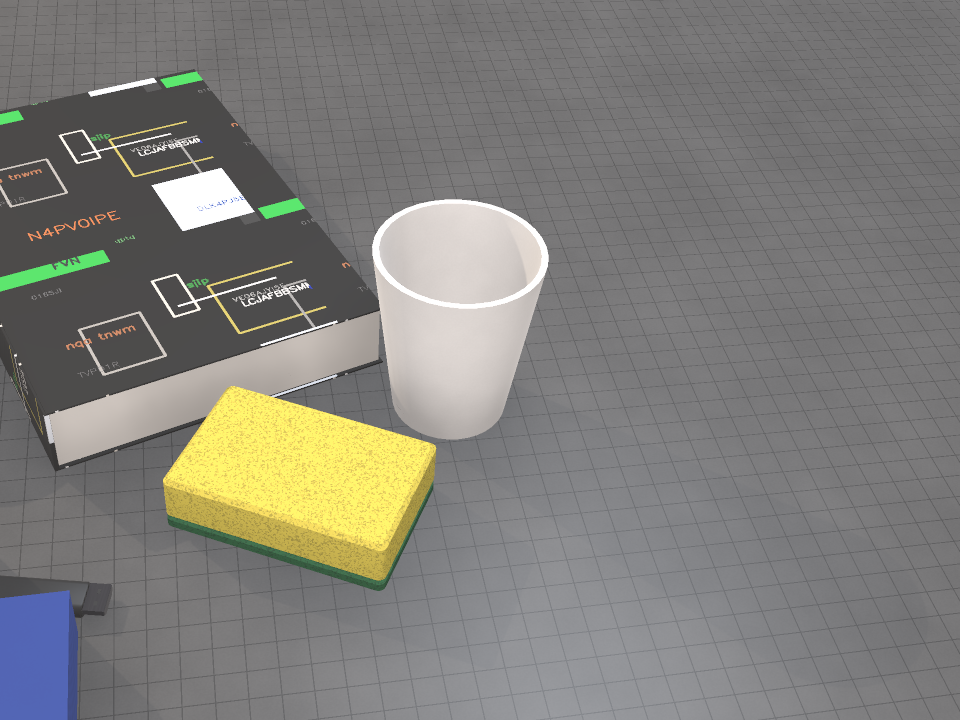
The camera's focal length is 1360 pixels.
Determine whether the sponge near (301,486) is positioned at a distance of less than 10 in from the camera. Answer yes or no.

No.

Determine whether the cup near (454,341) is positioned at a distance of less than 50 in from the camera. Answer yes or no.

Yes.

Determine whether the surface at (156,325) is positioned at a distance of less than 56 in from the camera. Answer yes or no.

Yes.

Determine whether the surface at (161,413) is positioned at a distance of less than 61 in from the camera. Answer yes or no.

Yes.

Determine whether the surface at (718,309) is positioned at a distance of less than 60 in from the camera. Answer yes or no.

Yes.

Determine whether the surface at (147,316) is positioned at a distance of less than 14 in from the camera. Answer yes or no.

No.

